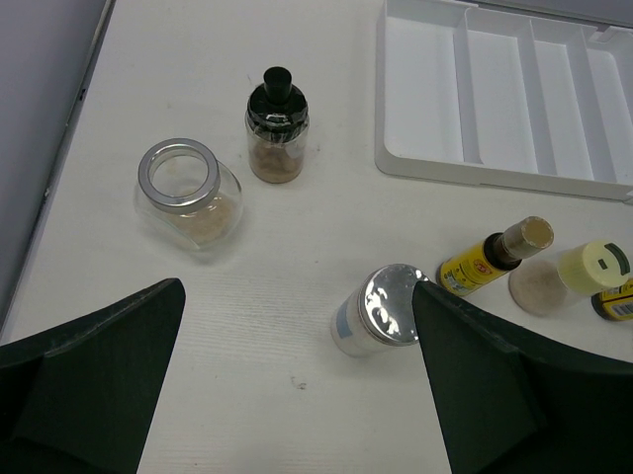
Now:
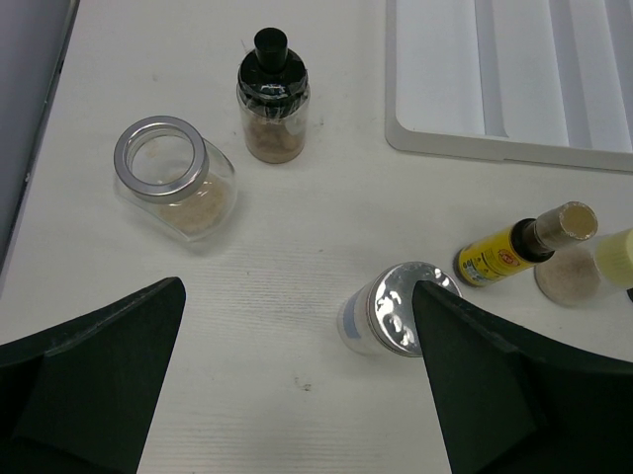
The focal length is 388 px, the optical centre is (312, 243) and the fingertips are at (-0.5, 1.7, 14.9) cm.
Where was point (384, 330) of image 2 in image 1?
[373, 321]
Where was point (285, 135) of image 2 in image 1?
[286, 158]
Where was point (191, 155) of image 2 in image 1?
[205, 173]
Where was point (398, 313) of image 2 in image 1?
[384, 307]
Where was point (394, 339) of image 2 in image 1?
[381, 329]
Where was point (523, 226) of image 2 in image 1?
[494, 239]
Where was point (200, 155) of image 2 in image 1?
[213, 173]
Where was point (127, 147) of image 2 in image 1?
[150, 163]
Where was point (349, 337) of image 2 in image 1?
[342, 337]
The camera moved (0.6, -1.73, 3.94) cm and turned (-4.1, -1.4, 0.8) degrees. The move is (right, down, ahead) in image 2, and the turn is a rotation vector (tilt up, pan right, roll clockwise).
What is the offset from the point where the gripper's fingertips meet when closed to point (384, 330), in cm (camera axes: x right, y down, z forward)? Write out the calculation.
Match in image 1: (373, 321)
Lens distortion: small
With the camera's turn undone = (373, 321) rotated by (4.1, 1.4, -0.8) degrees = (383, 292)
Shift in y = 292 - 330 = -38 px
Pixels from centre = 292 - 243 = 49 px
Depth = (focal length * move down - pixels from centre * move ahead) / shift = (388 * (-1.73) - 49 * 3.94) / (-38) = (-671.24 - 193.06) / (-38) = -864.3 / (-38) = 22.7 cm
Right of the camera = (x - centre x) * depth / focal length = (384 - 312) * 22.7 / 388 = 4.2 cm
Down from the camera = (y - centre y) * depth / focal length = (330 - 243) * 22.7 / 388 = 5.1 cm
Offset = (right, down, depth) - fingertips = (4.2, 5.1, 22.7) - (-0.5, 1.7, 14.9) = (4.7, 3.4, 7.8) cm
Would closing now pinch that exact spot? no
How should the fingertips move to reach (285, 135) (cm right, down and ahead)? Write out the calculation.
Match in image 1: (286, 158)
Lens distortion: small
With the camera's turn undone = (286, 158) rotated by (4.1, 1.4, -0.8) degrees = (294, 129)
Shift in x = 294 - 285 = 9 px, too small to triangulate
Depth by eye ~ 35.7 cm
Right of the camera = (x - centre x) * depth / focal length = (285 - 312) * 35.7 / 388 = -2.5 cm
Down from the camera = (y - centre y) * depth / focal length = (135 - 243) * 35.7 / 388 = -9.9 cm
Offset = (right, down, depth) - fingertips = (-2.5, -9.9, 35.7) - (-0.5, 1.7, 14.9) = (-2.0, -11.6, 20.8) cm
Would closing now pinch that exact spot? no
